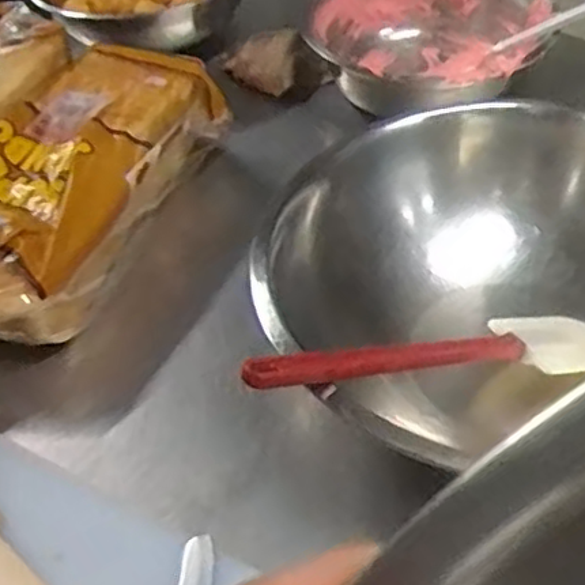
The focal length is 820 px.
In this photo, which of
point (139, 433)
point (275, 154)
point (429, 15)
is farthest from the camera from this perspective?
point (429, 15)

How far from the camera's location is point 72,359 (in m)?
0.712

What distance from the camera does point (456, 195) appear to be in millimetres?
702

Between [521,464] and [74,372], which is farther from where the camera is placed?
[74,372]

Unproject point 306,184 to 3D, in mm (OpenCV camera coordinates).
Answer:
(12, -92, 701)

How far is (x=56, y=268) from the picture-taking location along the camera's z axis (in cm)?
66.1

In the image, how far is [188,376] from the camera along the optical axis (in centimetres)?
67.1

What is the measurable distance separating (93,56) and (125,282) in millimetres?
243

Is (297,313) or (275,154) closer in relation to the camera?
(297,313)

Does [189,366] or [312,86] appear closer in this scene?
[189,366]

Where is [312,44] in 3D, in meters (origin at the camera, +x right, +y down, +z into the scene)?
(0.023, -0.289, 0.965)

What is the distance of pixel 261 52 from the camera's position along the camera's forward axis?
38.29 inches

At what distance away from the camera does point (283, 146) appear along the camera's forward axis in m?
0.942

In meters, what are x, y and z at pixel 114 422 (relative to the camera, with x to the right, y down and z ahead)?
(-0.144, 0.105, 0.659)

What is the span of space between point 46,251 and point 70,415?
5.38 inches

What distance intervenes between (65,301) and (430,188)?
1.055 feet

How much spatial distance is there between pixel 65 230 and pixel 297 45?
421 mm

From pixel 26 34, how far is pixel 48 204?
0.736 feet

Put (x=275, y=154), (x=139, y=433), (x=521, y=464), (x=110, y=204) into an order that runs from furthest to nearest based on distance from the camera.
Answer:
(x=275, y=154) > (x=110, y=204) > (x=139, y=433) > (x=521, y=464)

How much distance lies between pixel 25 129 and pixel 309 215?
0.932ft

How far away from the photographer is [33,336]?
0.674 meters

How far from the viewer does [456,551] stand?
0.490ft

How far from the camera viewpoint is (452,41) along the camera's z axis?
1066mm
